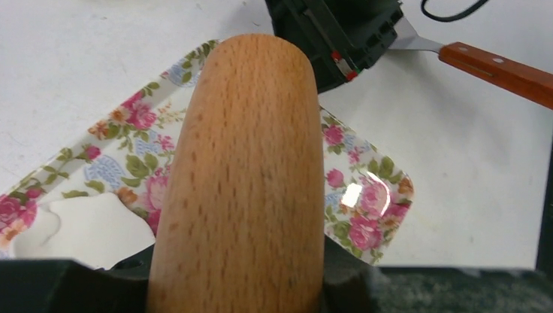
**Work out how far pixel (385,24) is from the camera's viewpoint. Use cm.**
20.9 cm

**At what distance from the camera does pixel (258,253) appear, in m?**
0.055 m

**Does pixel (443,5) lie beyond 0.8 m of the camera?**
no

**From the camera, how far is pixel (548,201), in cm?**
29.9 cm

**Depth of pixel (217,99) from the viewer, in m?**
0.074 m

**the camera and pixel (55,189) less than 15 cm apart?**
no

